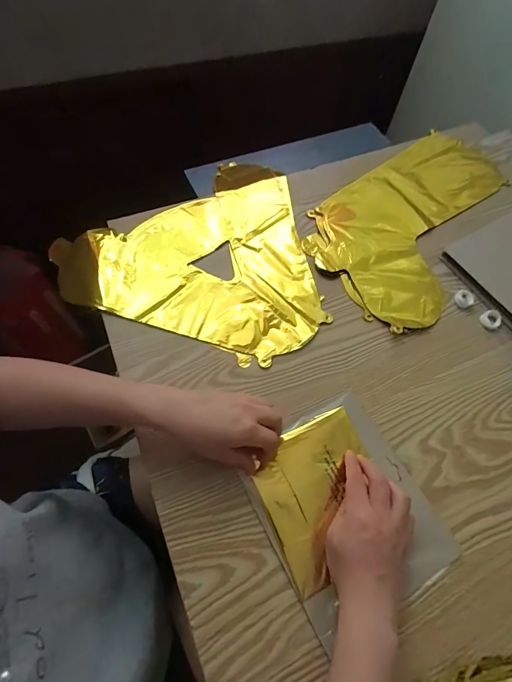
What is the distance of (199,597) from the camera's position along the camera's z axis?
31.4 cm

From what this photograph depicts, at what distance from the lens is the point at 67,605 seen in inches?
9.86

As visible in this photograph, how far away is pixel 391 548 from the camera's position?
1.007 feet

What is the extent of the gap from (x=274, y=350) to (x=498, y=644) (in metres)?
0.35

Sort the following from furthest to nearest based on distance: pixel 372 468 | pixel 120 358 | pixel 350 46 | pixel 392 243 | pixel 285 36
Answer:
pixel 285 36 → pixel 350 46 → pixel 392 243 → pixel 120 358 → pixel 372 468

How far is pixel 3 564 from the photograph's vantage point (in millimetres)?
210

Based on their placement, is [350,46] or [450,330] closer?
[450,330]

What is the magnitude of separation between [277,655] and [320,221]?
0.53 meters

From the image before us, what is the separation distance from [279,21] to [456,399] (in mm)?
1155

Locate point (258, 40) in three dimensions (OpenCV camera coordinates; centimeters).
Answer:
(0.8, -91.5, 104.0)

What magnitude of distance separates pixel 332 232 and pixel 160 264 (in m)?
0.26

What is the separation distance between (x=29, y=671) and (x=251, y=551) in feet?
0.61

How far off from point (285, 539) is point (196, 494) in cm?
9.9

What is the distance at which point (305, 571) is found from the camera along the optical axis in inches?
12.83

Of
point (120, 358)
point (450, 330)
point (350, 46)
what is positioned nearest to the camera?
point (120, 358)

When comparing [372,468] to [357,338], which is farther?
[357,338]

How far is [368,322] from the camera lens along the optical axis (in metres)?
0.46

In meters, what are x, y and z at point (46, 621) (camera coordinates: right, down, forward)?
(-0.137, 0.183, 0.224)

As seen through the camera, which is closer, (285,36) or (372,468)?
(372,468)

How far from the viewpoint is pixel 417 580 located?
13.04 inches

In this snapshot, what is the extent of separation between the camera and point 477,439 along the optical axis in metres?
0.40

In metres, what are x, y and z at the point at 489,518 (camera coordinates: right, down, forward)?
(0.247, 0.188, 0.362)

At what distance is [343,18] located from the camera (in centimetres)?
105.0
